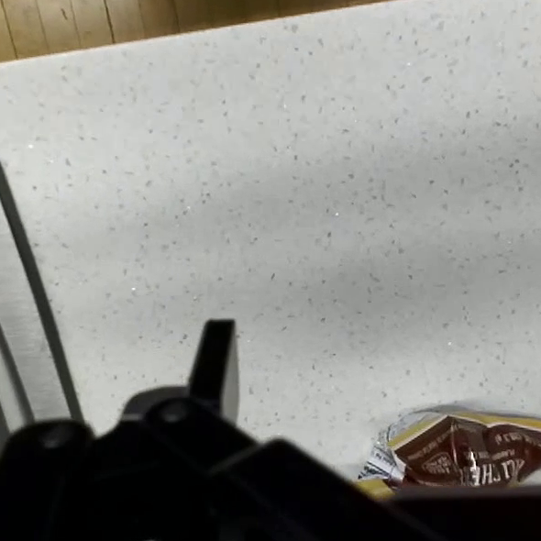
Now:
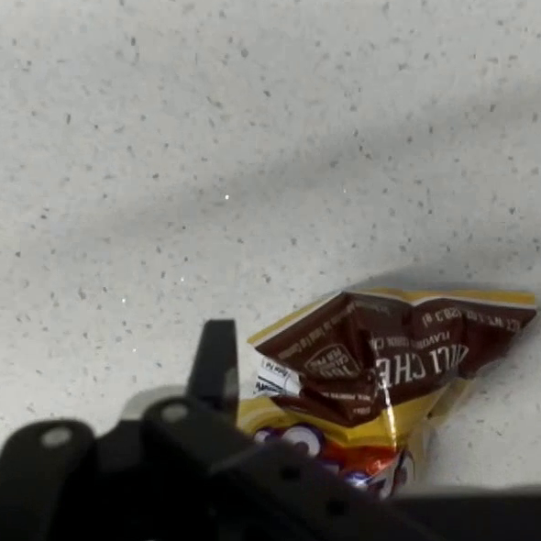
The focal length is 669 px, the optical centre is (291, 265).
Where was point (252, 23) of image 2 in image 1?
[409, 234]
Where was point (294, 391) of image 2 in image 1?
[399, 477]
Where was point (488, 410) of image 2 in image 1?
hidden
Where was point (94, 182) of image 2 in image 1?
[279, 318]
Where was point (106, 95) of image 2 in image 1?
[302, 265]
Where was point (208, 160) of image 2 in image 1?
[361, 313]
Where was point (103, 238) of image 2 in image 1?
[275, 355]
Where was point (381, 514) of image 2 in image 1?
on the gripper
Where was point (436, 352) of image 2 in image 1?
[505, 463]
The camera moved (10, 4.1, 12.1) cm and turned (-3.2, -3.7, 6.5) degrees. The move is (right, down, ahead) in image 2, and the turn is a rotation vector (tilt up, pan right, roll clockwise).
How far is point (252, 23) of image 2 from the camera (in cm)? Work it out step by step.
In image 1: (409, 234)
Lens distortion: small
Corrected for the turn = (409, 234) rotated by (3.2, 3.7, -6.5) degrees = (448, 180)
Disparity in x = 448 − 252 = 196 px
Pixels from centre = 448 − 291 = 157 px
Depth = (focal length × move right − pixels from centre × move ahead) / disparity = (669 × 10 − 157 × 12.1) / 196 = (6690 − 1899.7) / 196 = 4790.3 / 196 = 24.4 cm
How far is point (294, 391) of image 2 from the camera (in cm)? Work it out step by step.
In image 1: (399, 477)
Lens distortion: small
Corrected for the turn = (399, 477) rotated by (3.2, 3.7, -6.5) degrees = (463, 423)
Disparity in x = 463 − 294 = 169 px
Pixels from centre = 463 − 291 = 172 px
Depth = (focal length × move right − pixels from centre × move ahead) / disparity = (669 × 10 − 172 × 12.1) / 169 = (6690 − 2081.2) / 169 = 4608.8 / 169 = 27.3 cm
